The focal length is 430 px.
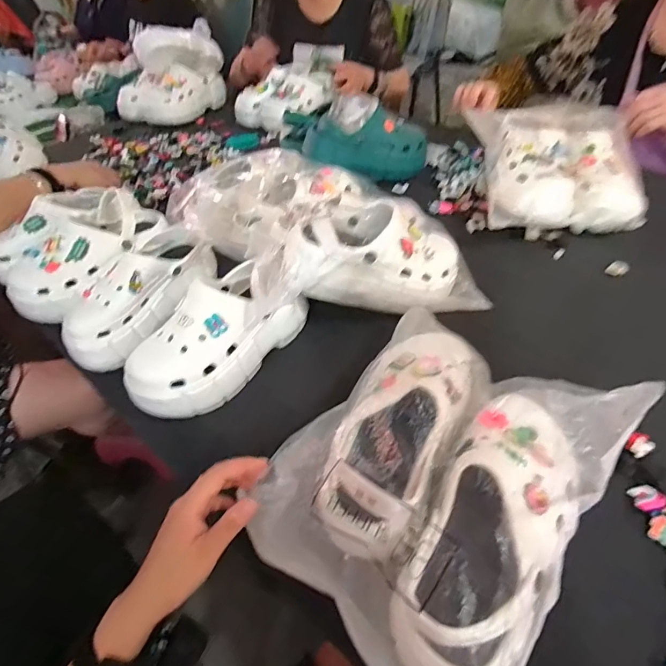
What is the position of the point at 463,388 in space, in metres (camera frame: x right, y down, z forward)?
(0.128, 0.054, 0.419)

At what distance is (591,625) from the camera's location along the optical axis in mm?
352

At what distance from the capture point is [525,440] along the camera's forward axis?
0.378 meters

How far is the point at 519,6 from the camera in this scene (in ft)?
7.374

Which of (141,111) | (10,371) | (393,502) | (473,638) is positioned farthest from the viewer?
(141,111)

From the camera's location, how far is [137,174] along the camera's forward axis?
102.7cm

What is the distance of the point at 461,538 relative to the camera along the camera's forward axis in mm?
296

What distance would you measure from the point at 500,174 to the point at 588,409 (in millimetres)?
473

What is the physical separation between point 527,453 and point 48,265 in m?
0.673

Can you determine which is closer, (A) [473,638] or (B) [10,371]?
(A) [473,638]

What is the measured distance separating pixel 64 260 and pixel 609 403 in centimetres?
71.7

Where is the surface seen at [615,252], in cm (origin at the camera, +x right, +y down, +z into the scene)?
(45.3, -12.9, 68.9)

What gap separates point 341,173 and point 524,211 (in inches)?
12.76

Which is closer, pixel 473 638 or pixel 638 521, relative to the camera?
pixel 473 638

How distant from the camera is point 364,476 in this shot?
340 millimetres

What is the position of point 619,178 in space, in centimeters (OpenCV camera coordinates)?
(45.5, -24.6, 68.6)

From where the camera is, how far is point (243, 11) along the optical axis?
205.5 centimetres

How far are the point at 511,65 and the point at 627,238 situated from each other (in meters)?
0.600

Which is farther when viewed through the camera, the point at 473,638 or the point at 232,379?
the point at 232,379

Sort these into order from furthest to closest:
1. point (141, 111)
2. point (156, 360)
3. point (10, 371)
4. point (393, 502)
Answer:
point (141, 111) → point (10, 371) → point (156, 360) → point (393, 502)

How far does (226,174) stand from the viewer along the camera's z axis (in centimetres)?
79.0

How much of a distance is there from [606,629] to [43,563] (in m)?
0.909

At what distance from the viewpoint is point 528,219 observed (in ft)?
2.280
